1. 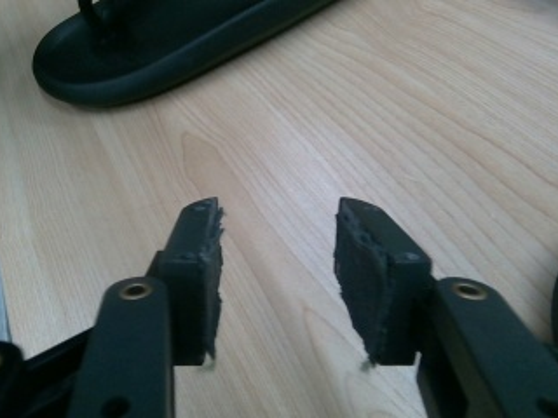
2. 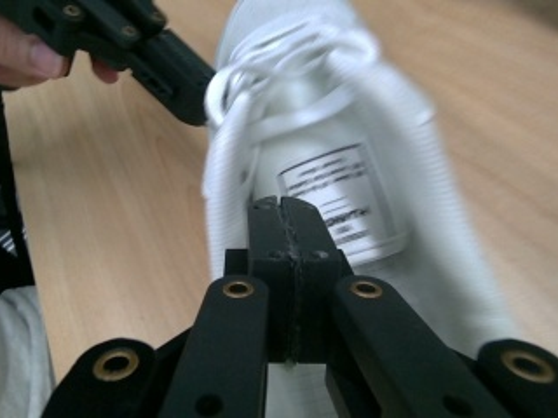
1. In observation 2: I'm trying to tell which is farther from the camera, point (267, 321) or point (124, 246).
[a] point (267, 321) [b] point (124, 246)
[b]
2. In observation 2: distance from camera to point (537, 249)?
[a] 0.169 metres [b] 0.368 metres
[a]
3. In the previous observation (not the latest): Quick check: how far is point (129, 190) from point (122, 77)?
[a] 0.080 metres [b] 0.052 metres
[a]
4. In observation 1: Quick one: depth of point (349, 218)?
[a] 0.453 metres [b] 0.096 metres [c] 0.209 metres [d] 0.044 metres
[b]
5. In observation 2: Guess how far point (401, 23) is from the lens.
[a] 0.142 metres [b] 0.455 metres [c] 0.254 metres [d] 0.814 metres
[c]
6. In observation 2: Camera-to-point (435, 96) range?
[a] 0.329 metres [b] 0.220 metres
[b]
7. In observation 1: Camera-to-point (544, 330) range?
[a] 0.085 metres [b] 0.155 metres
[b]
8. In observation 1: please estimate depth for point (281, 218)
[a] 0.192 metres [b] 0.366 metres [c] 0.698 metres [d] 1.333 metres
[a]
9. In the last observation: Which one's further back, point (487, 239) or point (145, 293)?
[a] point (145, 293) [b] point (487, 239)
[a]
